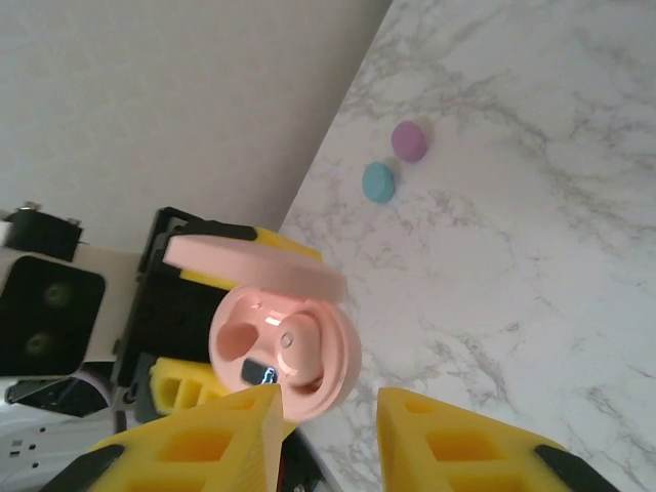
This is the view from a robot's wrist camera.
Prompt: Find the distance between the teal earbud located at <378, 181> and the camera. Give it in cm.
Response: 55.8 centimetres

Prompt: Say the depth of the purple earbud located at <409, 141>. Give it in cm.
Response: 53.8 centimetres

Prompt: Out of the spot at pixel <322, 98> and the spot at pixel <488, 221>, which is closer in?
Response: the spot at pixel <488, 221>

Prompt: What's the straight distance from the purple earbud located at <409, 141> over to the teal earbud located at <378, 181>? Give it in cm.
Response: 6.6 centimetres

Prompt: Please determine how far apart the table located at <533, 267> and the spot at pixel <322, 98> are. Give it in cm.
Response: 53.5 centimetres

